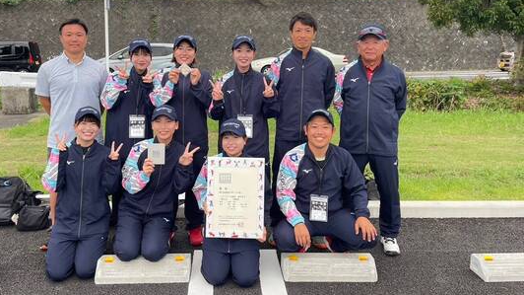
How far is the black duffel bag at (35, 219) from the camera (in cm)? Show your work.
Edge pixels: (15, 223), (50, 223)
Actual span ≈ 35.6 cm
Apparent span = 50 - 15 = 35 px
Focal length ≈ 490 px
Distance from the camera = focal length * actual span / apparent span = 490 * 35.6 / 35 = 498.4 cm
